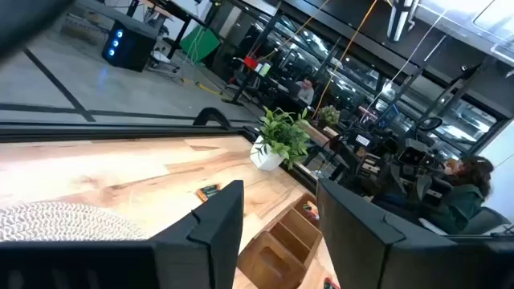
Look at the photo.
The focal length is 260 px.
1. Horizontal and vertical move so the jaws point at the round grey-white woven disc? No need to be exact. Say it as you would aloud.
left by two hundred five millimetres and down by eighty-eight millimetres
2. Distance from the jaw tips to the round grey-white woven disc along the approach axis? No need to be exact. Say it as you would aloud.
one hundred millimetres
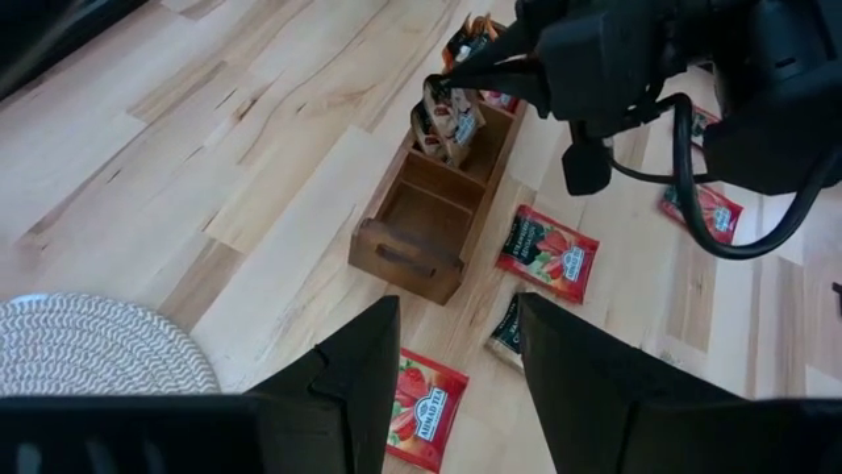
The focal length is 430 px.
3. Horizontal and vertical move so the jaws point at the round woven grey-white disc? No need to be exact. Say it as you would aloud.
left by two hundred eleven millimetres and down by eighty-nine millimetres
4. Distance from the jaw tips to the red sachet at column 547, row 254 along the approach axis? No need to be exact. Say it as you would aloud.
two hundred twenty-nine millimetres
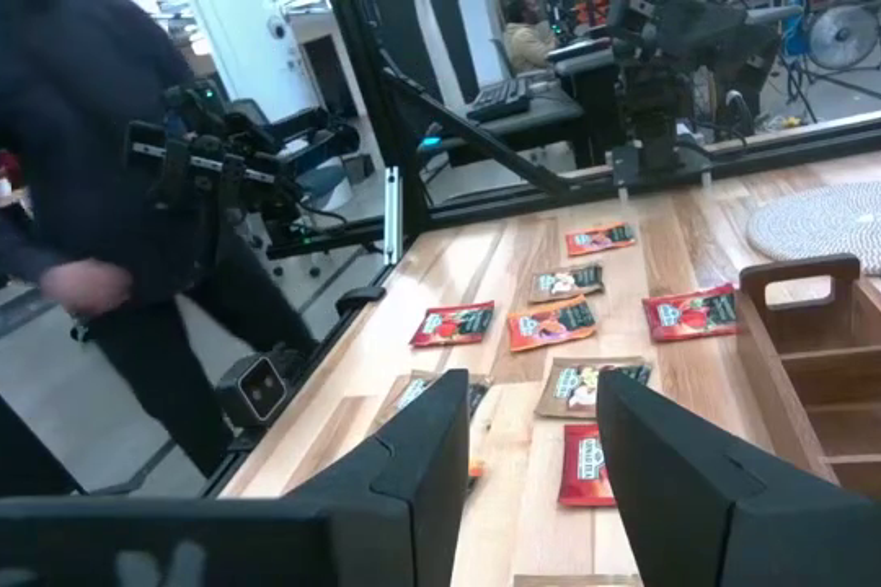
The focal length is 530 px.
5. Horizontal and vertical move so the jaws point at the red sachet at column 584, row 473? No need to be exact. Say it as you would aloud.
right by forty-nine millimetres and down by one hundred fifty-one millimetres
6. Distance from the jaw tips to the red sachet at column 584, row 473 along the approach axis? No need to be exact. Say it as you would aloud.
one hundred sixty millimetres
